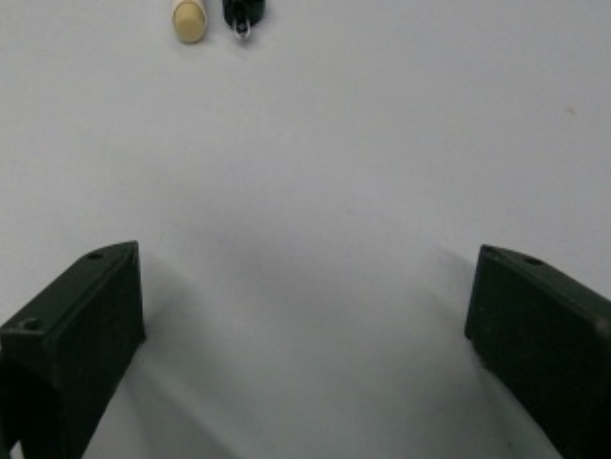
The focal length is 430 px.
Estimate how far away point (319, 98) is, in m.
0.141
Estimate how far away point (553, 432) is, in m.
0.065
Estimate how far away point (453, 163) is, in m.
0.128
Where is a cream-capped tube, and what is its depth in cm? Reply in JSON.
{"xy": [186, 20], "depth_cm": 14.5}
